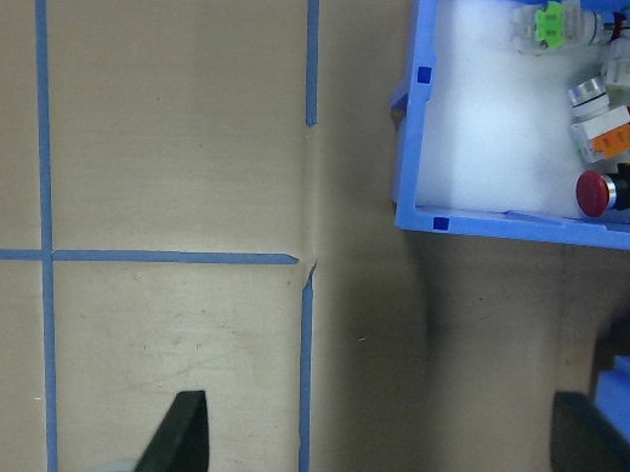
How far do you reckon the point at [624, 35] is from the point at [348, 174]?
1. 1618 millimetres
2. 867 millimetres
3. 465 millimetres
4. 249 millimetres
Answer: 4.
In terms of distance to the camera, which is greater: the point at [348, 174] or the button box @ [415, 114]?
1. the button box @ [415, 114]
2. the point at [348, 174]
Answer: 2.
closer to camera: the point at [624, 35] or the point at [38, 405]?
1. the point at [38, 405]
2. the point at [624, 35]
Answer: 2.
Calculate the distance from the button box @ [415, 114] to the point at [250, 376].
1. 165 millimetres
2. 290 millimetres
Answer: 2.
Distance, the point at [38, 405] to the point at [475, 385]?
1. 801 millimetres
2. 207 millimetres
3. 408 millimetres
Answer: 3.
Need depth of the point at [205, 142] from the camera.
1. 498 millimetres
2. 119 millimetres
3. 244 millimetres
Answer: 1.
